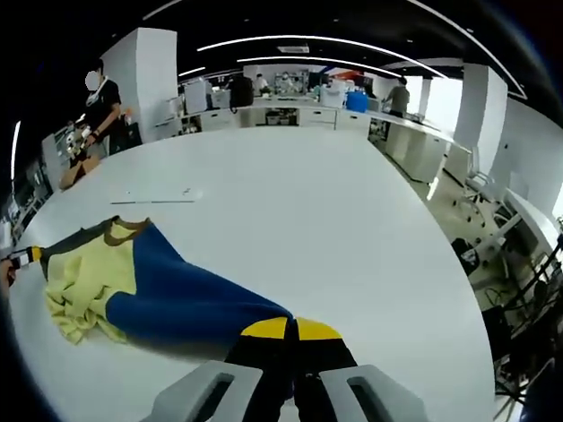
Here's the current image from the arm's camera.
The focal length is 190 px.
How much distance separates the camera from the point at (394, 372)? 9.9 centimetres
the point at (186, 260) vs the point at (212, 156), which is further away the point at (212, 156)
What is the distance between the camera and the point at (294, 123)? 420.1 centimetres
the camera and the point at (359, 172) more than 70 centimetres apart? no
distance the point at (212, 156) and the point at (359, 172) 40.3 centimetres
